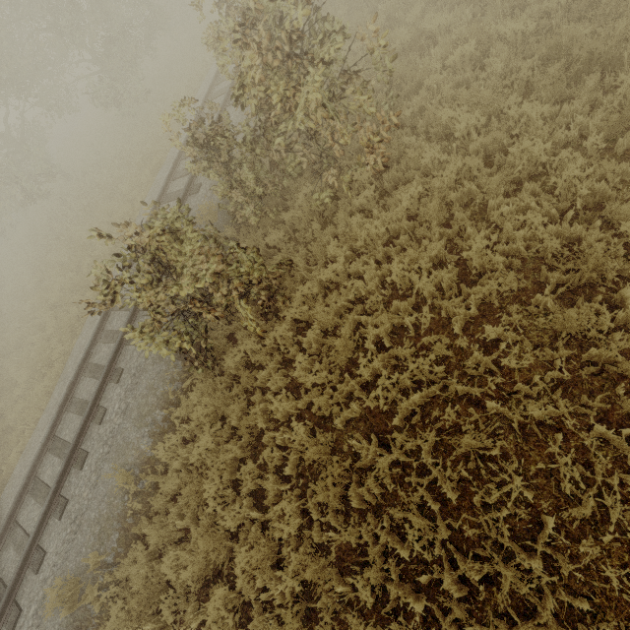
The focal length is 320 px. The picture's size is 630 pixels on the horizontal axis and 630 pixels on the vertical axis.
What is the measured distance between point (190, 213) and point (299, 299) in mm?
5733

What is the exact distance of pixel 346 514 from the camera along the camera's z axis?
4938 mm

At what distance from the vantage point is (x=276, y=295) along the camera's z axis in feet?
23.9

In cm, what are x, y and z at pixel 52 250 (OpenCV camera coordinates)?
(-1352, -332, 1623)

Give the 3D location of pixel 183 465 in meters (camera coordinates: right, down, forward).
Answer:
(-2.82, 3.22, 6.75)

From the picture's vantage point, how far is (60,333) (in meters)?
12.4

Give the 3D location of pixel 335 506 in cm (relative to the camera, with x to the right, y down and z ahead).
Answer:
(30, 280, 461)

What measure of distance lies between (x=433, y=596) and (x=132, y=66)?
74.5ft

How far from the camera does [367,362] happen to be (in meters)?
5.41

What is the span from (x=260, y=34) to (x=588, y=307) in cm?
721

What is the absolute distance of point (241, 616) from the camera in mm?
4984

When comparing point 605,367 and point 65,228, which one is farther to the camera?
point 65,228

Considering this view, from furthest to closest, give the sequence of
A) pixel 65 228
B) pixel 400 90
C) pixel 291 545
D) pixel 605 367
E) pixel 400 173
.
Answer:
pixel 65 228 > pixel 400 90 > pixel 400 173 > pixel 291 545 > pixel 605 367

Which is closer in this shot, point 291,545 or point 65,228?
point 291,545

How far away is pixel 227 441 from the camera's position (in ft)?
21.7

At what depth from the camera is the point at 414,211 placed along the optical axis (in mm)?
6406

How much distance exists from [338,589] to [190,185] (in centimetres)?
1110

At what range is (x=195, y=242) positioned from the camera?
5555mm

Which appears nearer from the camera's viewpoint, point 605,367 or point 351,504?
point 605,367

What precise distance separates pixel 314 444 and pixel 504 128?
264 inches

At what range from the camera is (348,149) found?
8.00 metres

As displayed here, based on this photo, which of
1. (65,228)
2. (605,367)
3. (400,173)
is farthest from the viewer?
(65,228)

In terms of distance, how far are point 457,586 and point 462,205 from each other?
597cm
